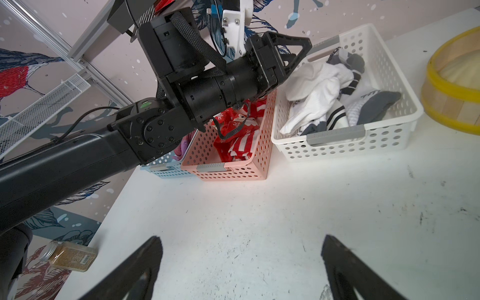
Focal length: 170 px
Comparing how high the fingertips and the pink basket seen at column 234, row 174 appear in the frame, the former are lower.
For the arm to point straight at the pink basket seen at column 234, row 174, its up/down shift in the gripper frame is 130 mm down.
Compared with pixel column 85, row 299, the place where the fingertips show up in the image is higher.
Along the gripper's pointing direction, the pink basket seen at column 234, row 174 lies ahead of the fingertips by 253 mm.
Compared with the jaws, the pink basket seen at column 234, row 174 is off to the left.
